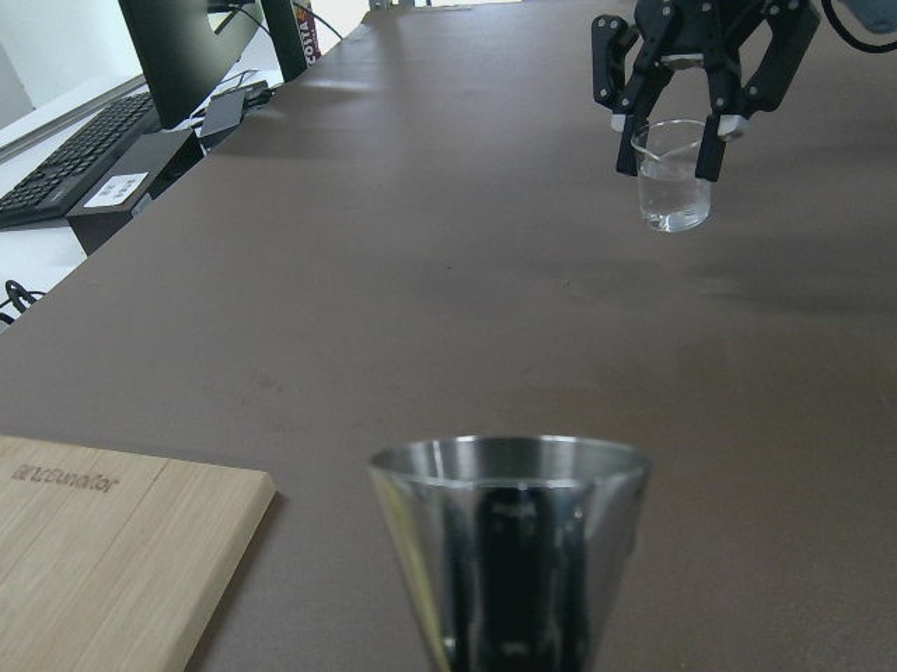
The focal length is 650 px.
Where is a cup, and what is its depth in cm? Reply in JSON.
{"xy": [512, 528], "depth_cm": 9.7}
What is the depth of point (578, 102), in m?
0.743
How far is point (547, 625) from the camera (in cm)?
10.2
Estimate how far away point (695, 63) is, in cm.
37.8
